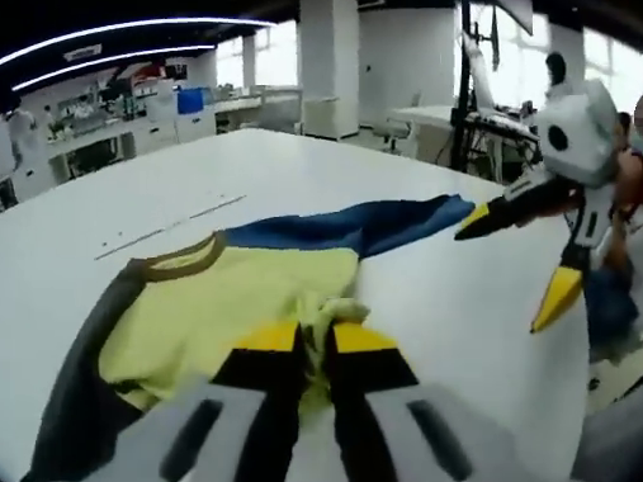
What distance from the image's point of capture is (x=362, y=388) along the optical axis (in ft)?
0.22

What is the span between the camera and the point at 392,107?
453.9cm

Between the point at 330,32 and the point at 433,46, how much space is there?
188.4cm

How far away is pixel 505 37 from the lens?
2639 millimetres

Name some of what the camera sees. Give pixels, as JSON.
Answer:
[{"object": "white table", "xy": [58, 231]}]

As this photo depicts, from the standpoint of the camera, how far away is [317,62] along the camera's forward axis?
375.3cm

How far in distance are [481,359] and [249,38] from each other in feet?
23.64

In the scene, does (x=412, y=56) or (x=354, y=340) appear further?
(x=412, y=56)

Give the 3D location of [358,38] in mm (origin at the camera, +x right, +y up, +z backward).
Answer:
(704, 3570, -3747)

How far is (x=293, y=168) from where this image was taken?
1.994 feet

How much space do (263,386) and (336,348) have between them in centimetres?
3.2

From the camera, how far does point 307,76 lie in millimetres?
3991

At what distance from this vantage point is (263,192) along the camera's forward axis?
490 millimetres

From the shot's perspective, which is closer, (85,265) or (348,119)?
(85,265)

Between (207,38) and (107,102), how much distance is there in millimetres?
3087

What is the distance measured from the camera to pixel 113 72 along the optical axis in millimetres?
3921

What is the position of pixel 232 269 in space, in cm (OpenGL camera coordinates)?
(-10.1, -3.4, -29.6)

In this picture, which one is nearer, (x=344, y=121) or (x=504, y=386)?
(x=504, y=386)
